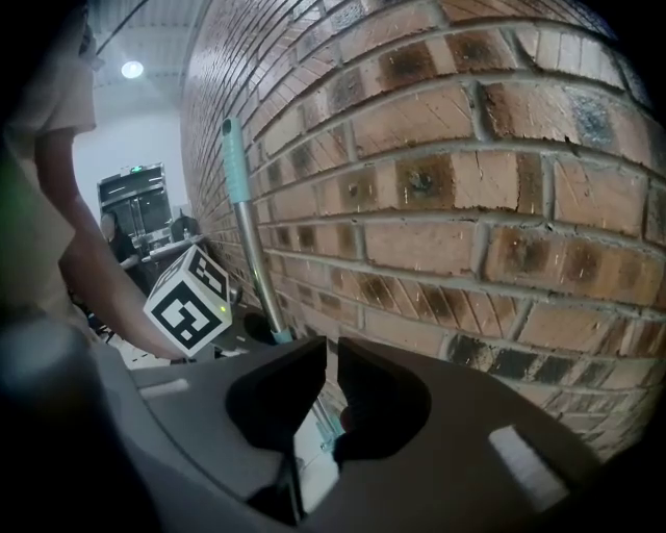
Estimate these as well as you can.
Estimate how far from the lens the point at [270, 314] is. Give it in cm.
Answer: 18.3
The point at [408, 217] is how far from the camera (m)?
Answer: 0.139
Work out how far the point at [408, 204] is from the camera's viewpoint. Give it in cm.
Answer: 13.5
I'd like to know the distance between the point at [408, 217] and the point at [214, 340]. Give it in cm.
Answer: 22.0
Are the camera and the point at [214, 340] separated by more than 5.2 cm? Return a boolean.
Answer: true
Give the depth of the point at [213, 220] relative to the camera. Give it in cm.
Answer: 80.1
